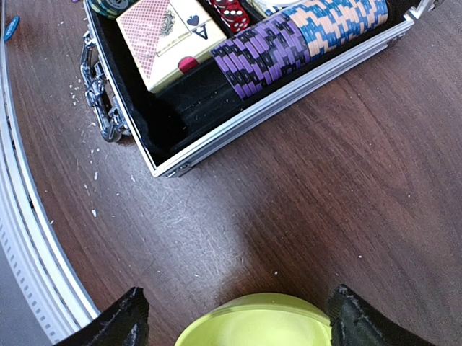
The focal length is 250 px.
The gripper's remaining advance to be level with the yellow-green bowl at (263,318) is 0.04m.
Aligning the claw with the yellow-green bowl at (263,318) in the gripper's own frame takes 0.02m to the right and 0.07m down.
